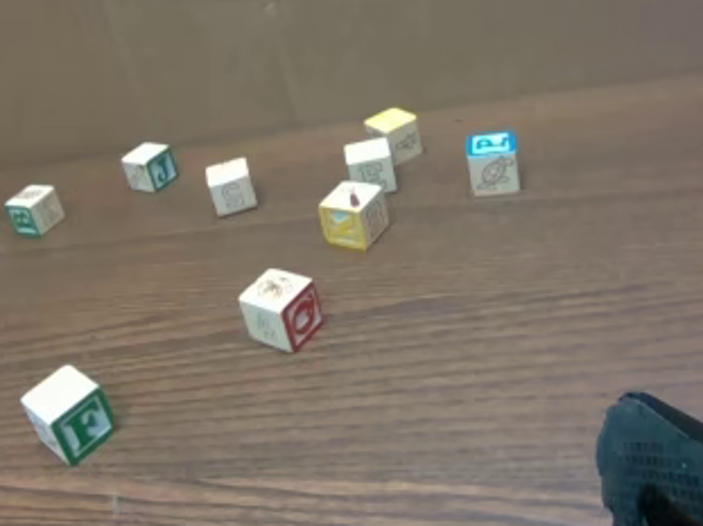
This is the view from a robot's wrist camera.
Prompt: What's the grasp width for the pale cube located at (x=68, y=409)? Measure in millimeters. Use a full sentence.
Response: To grasp the pale cube located at (x=68, y=409), the gripper must open about 37 millimeters.

